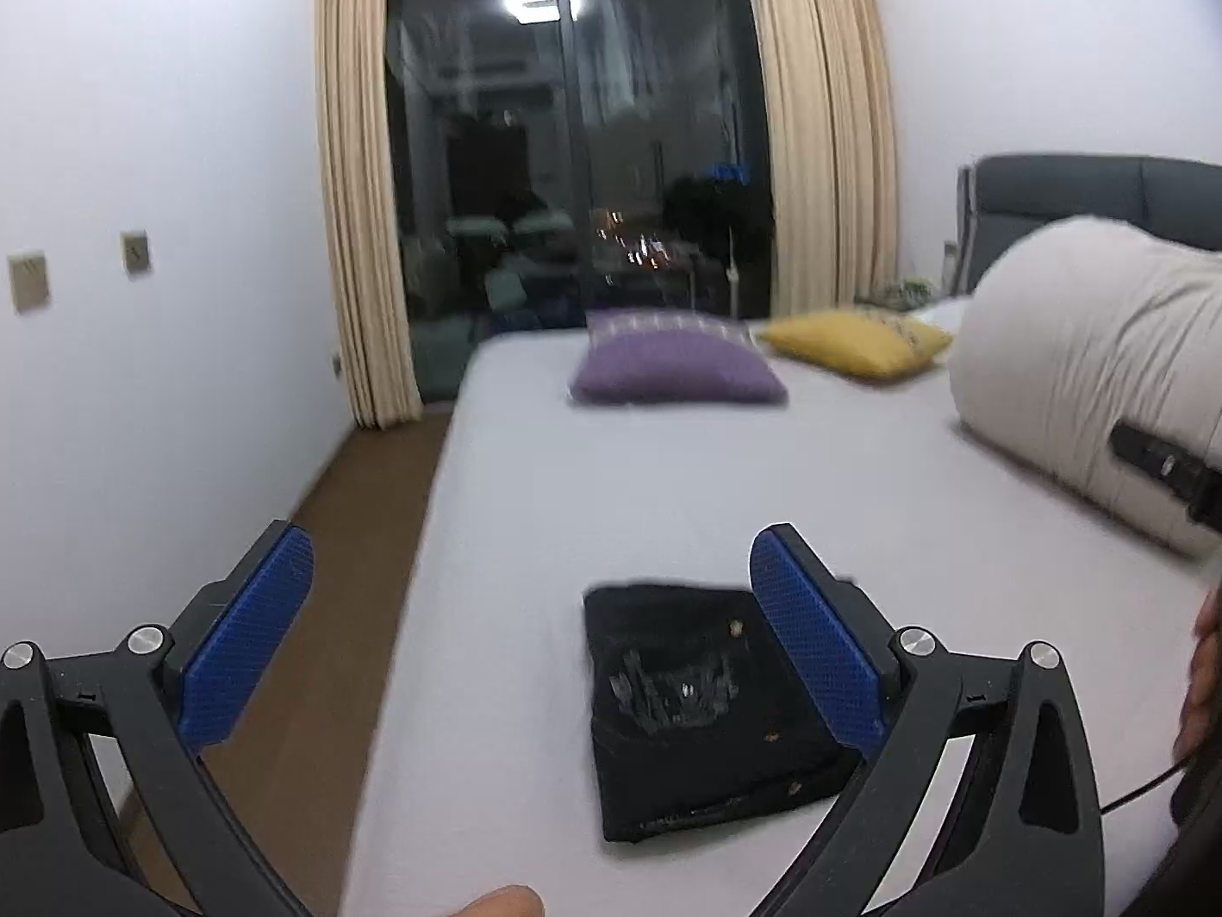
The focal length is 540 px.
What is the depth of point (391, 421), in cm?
257.6
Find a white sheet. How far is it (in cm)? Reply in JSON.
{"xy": [554, 497], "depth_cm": 69.2}
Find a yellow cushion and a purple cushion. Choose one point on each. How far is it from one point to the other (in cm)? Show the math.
Yellow cushion: at (856, 342), depth ≈ 106.3 cm
Purple cushion: at (645, 353), depth ≈ 101.4 cm
Offset across the image ≈ 51.9 cm
Depth offset = 106.3 - 101.4 = 4.9 cm
Straight-line distance = sqrt(offset across the image^2 + depth offset^2) = sqrt(51.9^2 + 4.9^2) = 52.1 cm
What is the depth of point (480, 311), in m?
3.046
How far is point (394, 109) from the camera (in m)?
2.401
